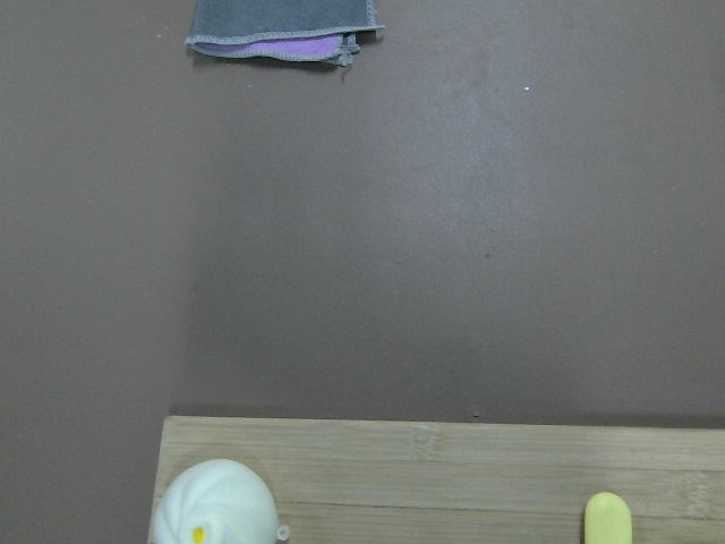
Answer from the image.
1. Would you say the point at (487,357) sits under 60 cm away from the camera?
yes
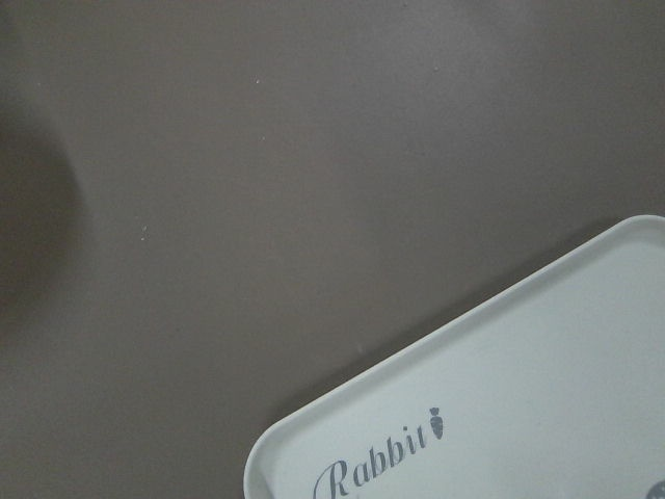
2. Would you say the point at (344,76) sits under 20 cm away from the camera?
no
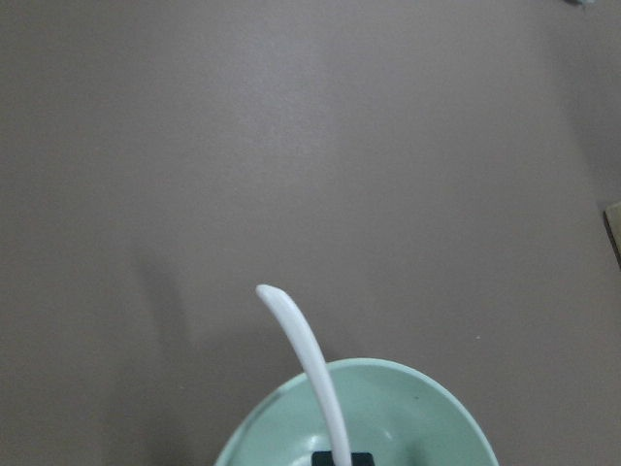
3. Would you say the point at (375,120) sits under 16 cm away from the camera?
no
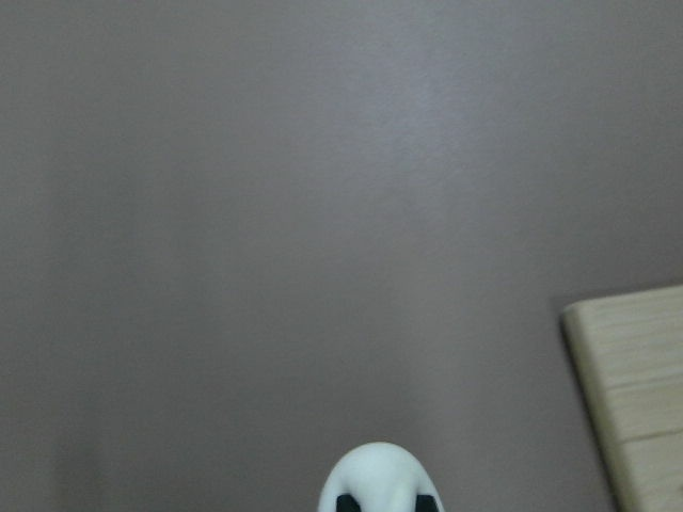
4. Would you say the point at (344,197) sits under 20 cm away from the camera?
no
